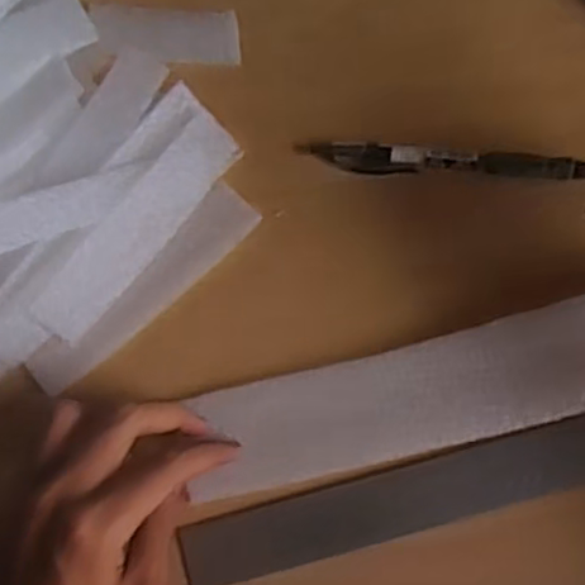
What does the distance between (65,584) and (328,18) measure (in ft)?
1.05

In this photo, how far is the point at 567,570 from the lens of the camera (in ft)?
1.21

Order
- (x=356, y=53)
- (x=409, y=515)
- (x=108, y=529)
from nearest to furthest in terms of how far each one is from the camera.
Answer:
(x=108, y=529) → (x=409, y=515) → (x=356, y=53)

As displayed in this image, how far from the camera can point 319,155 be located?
42.5 centimetres

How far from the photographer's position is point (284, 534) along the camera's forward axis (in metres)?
0.38

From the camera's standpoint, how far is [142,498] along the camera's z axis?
0.33 metres

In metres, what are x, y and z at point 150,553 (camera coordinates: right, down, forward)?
(-0.061, 0.112, 0.343)

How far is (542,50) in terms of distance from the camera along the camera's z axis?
0.44 m

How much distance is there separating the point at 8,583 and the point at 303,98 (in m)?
0.28

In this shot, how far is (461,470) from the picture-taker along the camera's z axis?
1.254 feet

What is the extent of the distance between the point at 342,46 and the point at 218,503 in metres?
0.25

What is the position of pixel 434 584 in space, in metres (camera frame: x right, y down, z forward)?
(0.066, 0.137, 0.381)

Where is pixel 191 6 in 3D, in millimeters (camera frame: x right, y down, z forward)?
(-56, -155, 460)

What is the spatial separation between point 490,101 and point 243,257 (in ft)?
0.51

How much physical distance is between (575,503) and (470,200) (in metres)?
0.15

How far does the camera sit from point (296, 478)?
1.253ft

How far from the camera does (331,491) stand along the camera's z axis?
1.253 ft

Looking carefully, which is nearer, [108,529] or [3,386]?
[108,529]

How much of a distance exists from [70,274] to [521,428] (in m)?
0.22

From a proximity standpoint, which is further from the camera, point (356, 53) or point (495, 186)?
point (356, 53)

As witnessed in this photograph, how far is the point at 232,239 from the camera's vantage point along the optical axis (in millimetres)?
411

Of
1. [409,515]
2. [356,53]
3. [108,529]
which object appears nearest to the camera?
[108,529]

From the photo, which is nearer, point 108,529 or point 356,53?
point 108,529
